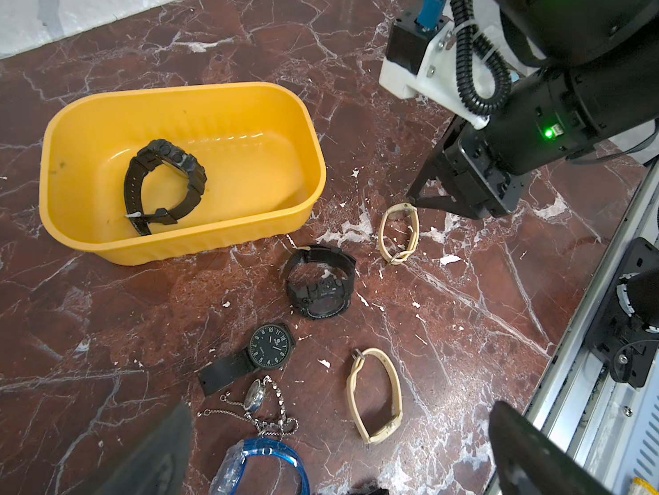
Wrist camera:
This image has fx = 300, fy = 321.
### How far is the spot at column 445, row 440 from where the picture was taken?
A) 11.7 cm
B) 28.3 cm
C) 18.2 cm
B

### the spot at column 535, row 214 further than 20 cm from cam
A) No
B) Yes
B

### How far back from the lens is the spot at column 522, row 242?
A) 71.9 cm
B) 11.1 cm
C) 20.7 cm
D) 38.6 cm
D

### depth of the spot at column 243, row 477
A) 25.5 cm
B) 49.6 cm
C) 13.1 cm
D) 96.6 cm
A

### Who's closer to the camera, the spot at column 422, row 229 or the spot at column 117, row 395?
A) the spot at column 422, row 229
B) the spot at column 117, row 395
B

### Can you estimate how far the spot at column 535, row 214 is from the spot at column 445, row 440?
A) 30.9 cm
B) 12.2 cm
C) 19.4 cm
A

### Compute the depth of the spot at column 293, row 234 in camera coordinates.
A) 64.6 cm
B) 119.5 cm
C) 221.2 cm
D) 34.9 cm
D

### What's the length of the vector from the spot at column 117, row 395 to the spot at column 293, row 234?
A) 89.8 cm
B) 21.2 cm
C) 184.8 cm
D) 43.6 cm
B

